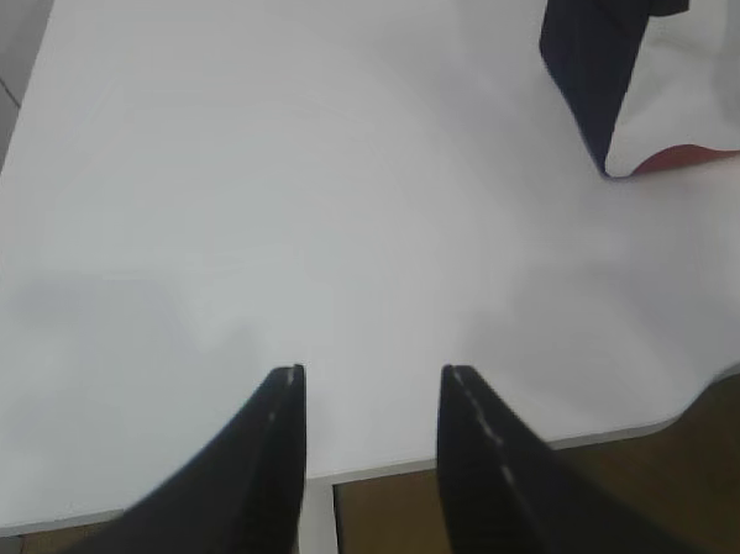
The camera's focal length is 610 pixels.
does point (353, 110) exceed 100 cm in distance from the camera -> No.
What is the true 3D distance from the lunch bag at pixel (608, 61) to point (391, 363), in cm? Just the number. -> 21.8
Judge whether the lunch bag at pixel (608, 61) lies more than 20 cm away from the camera. -> Yes.
What's the straight distance from point (19, 172) over to point (353, 110), in cm? Just the number. -> 25.5
Can you tell how far point (19, 172) is from the camera, in cm? Just the number. -> 45.1
Estimate how far from the lens point (274, 26) is. In cm, please. Just the number. -> 53.2
what is distance of point (391, 363) to the camera
In cm, please. Just the number. -> 34.1
